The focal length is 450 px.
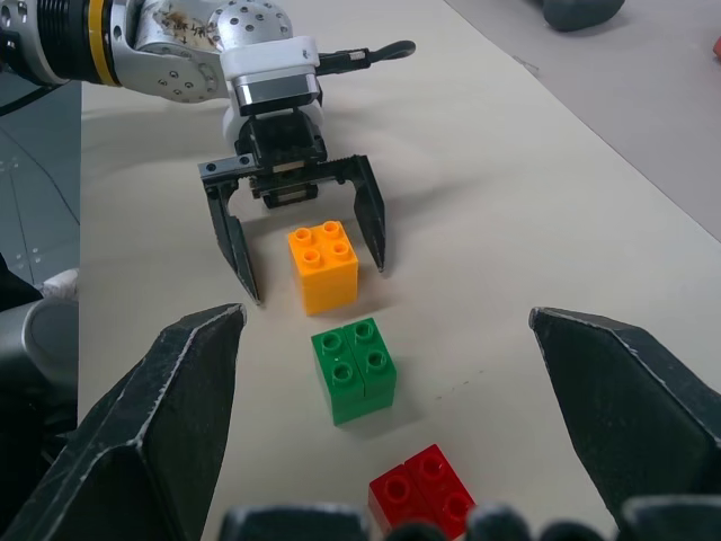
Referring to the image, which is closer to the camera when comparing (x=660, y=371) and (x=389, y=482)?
(x=660, y=371)

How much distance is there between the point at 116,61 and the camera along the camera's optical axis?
277mm

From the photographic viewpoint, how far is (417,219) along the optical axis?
0.967 ft

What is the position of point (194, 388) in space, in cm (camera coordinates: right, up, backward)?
(-2.6, -1.9, -7.2)

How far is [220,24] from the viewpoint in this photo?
0.861 ft

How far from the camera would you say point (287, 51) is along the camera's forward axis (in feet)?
0.755

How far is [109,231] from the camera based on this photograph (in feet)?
0.954

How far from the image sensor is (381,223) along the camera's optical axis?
264mm

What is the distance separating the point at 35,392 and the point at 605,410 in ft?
1.336

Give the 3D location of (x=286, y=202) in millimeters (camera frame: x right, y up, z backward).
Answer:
(-46, 46, -300)

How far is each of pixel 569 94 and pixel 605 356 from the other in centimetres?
38.8

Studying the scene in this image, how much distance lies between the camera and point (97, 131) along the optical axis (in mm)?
354

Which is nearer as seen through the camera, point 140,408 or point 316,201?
point 140,408

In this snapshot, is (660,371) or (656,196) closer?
(660,371)

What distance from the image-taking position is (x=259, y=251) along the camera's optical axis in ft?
0.917

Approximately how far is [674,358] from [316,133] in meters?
0.218

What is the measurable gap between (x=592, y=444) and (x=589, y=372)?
1.3 cm

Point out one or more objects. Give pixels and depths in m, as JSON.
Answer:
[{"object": "red cube", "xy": [427, 494], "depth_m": 0.167}]
